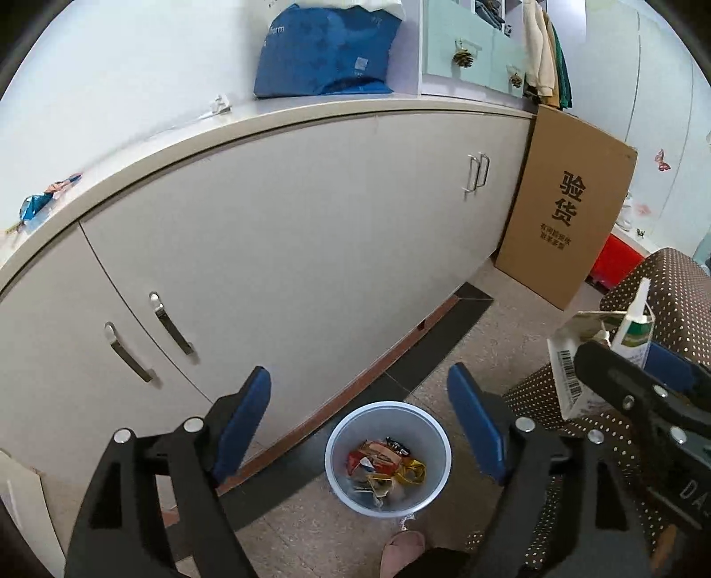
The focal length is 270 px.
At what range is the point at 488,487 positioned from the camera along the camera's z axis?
579mm

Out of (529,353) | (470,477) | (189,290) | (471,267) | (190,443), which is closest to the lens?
(190,443)

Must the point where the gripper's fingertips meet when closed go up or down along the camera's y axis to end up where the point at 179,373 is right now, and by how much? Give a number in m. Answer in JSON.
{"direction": "down", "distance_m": 0.070}

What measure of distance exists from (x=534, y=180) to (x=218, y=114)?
43.62 inches

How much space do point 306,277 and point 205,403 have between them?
271 millimetres

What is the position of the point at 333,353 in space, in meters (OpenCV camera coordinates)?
(-0.053, 0.125, 0.598)

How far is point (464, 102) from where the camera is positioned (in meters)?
0.439

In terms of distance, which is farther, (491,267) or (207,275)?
(491,267)

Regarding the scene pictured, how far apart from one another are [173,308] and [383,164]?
13.87 inches

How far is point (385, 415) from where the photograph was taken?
57.1cm

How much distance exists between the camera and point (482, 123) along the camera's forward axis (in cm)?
52.3

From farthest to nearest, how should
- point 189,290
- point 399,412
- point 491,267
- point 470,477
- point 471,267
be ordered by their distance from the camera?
point 491,267 → point 471,267 → point 470,477 → point 399,412 → point 189,290

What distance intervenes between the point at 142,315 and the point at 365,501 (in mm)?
607

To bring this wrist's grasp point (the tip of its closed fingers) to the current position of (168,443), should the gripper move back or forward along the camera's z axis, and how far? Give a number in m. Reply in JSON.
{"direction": "back", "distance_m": 0.072}

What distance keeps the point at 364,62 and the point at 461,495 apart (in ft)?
3.509

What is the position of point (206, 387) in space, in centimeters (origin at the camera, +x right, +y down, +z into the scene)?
(-23.4, 14.0, 36.2)

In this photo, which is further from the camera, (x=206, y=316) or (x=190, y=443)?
(x=206, y=316)

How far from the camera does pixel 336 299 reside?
0.491m

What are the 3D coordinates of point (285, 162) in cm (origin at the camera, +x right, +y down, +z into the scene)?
(-8.1, -15.0, 27.2)

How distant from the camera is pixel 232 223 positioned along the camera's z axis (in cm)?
26.9

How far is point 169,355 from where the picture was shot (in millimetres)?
286

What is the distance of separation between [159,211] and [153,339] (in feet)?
0.518

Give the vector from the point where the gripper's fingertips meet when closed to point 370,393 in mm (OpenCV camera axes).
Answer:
(41, 266, 692)

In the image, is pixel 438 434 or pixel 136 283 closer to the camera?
pixel 136 283

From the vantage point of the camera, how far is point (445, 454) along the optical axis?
0.459 m

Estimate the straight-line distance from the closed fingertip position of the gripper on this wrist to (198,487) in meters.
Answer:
0.093

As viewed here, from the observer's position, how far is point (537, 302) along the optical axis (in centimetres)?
107.7
